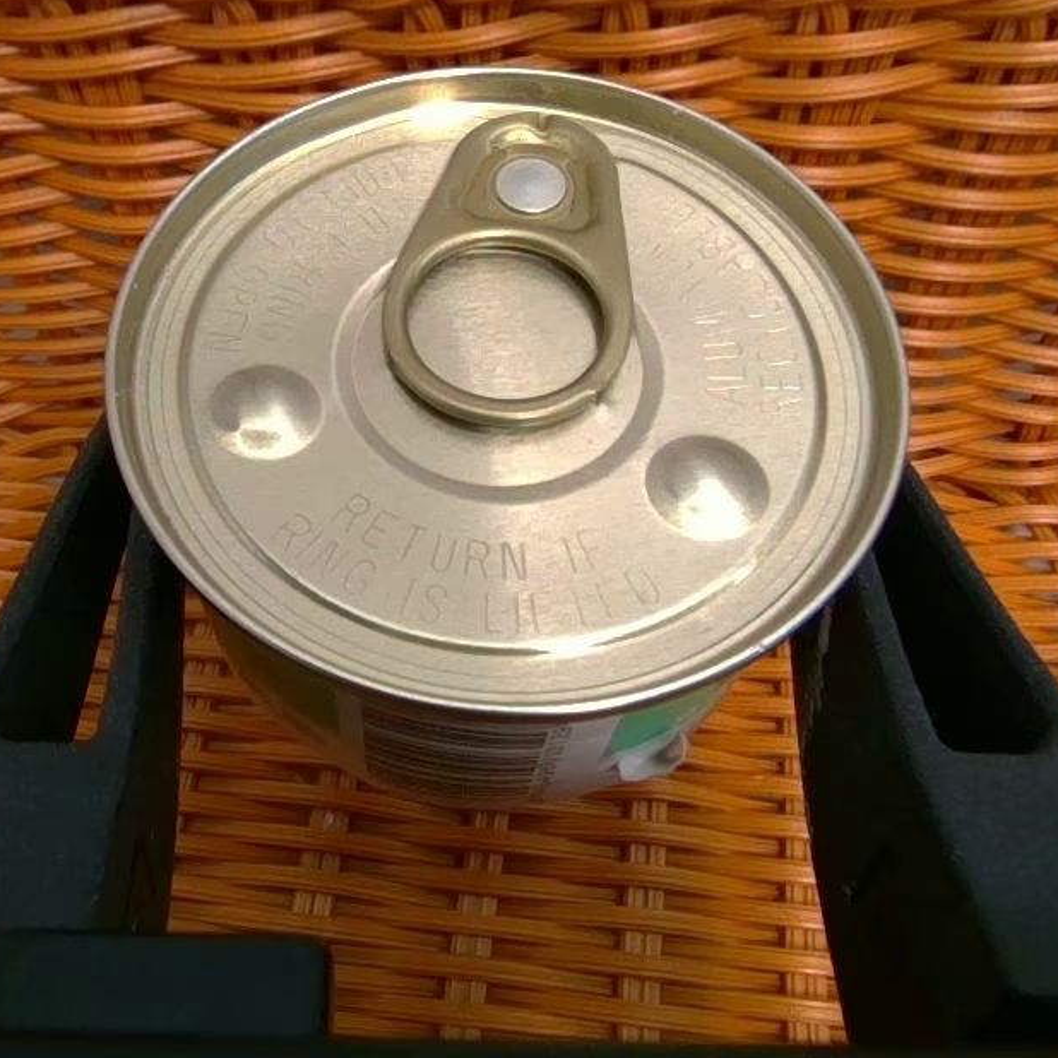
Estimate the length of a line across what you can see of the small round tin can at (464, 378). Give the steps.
Physical size ≈ 6.6 cm
Opposite edges: (221, 157), (764, 651)
Size in the image = √((764 − 221)² + (651 − 157)²) = 734 px
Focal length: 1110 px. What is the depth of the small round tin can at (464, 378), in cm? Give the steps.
Distance = focal length × physical size / size in the image = 1110 × 6.6 / 734 = 10.0 cm
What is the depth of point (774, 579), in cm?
8.7
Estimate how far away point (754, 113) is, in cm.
15.1
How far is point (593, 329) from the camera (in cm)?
9.6
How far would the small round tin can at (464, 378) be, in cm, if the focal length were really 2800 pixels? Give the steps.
Distance = focal length × physical size / size in the image = 2800 × 6.6 / 734 = 25.2 cm
